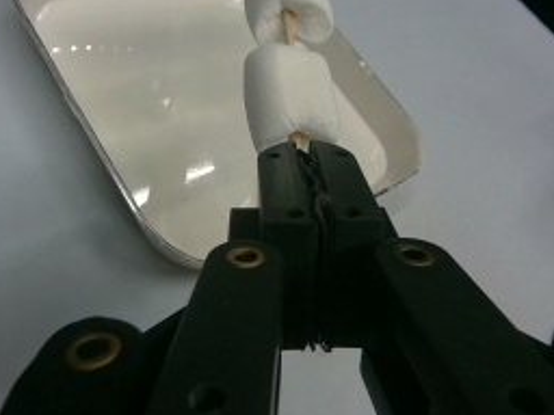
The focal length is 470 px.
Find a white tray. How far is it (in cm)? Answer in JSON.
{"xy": [135, 16], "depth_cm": 21.7}
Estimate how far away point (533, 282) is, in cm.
23.7
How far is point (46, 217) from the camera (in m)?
0.151
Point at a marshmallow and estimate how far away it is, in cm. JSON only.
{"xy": [291, 106], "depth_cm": 12.8}
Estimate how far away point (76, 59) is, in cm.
18.9
